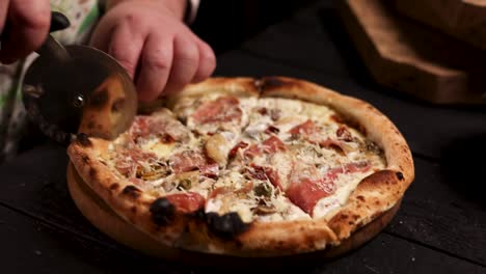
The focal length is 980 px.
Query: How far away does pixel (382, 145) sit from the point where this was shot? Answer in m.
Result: Close to 0.893 metres.
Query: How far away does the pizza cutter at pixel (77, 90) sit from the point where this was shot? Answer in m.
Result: Close to 0.867 metres.
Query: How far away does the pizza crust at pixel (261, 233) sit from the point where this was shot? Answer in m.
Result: Close to 0.756 metres.
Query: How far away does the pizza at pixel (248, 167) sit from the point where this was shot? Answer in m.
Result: Close to 0.854 metres.
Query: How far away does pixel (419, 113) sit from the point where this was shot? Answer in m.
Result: Close to 1.047 metres.
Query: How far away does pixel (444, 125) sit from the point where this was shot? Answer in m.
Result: Close to 1.025 metres.
